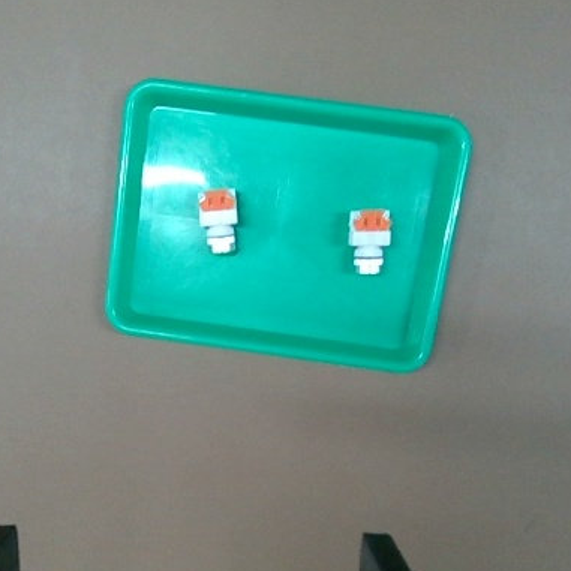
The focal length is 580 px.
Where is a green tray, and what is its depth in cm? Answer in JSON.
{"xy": [289, 318], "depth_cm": 61.9}
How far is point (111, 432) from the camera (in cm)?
65.3
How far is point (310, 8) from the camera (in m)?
0.559
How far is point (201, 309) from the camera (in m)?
0.623
